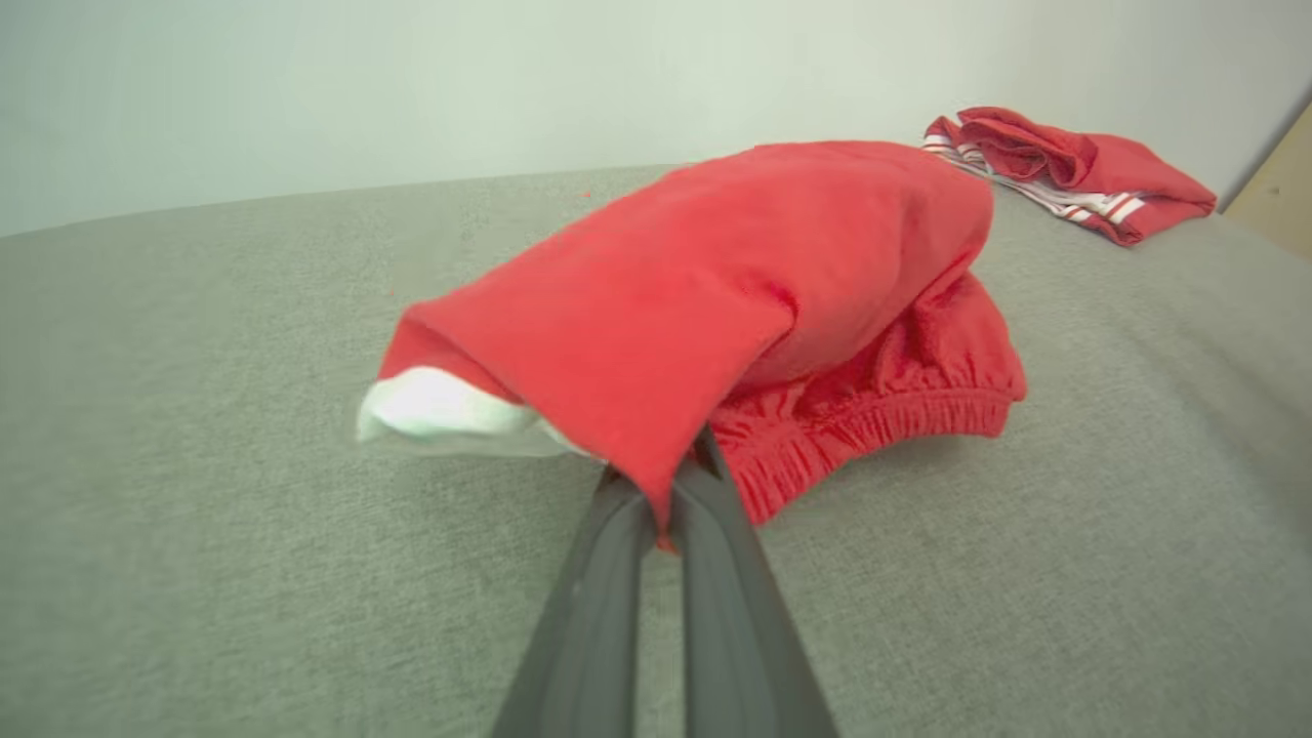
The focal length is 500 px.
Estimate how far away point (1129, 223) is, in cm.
30.4
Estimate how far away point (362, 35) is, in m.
0.38
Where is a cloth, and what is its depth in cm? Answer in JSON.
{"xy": [1091, 175], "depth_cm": 32.6}
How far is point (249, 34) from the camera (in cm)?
35.4
